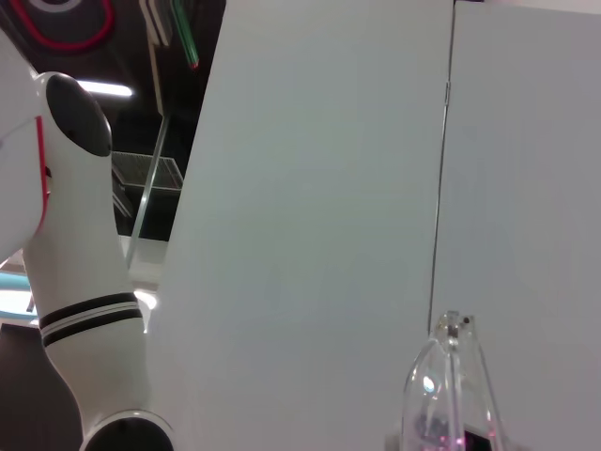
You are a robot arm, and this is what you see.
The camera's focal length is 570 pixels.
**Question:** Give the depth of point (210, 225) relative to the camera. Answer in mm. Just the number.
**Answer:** 856

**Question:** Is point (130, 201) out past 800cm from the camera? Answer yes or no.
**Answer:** no

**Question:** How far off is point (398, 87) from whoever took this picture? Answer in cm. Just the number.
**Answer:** 95.4

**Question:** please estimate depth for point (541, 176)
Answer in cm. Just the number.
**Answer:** 85.7

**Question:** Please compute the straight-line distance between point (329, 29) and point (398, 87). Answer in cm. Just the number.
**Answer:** 18.2

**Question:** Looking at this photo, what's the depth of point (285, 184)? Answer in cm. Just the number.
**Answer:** 88.1

